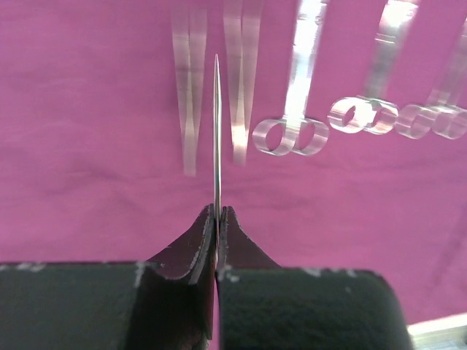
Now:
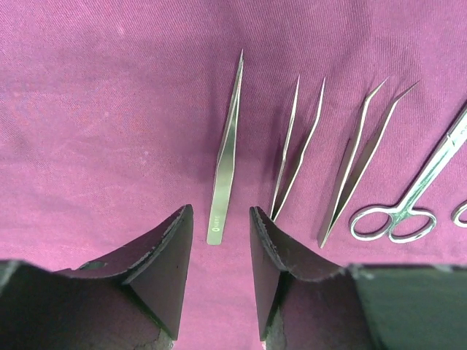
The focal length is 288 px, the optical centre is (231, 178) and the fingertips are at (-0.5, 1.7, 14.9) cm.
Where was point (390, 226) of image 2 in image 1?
[292, 139]
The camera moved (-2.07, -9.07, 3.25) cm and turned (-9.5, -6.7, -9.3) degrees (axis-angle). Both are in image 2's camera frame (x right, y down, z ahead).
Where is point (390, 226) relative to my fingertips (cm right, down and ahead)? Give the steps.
In image 1: (292, 139)
Lens distortion: small
Without the rotation = (292, 139) rotated by (9.5, 6.7, 9.3) degrees = (341, 101)
Disparity in y = 101 - 226 = -125 px
Pixels from centre = 101 - 178 = -77 px
Depth = (focal length * move down - pixels from centre * move ahead) / disparity = (288 * (-9.07) - (-77) * 3.25) / (-125) = (-2612.16 - (-250.25)) / (-125) = -2361.91 / (-125) = 18.9 cm
Right of the camera = (x - centre x) * depth / focal length = (390 - 231) * 18.9 / 288 = 10.4 cm
Down from the camera = (y - centre y) * depth / focal length = (226 - 178) * 18.9 / 288 = 3.1 cm
Offset = (right, down, depth) - fingertips = (10.4, 3.1, 18.9) - (-0.5, 1.7, 14.9) = (10.9, 1.4, 4.0) cm
Between the fingers? no
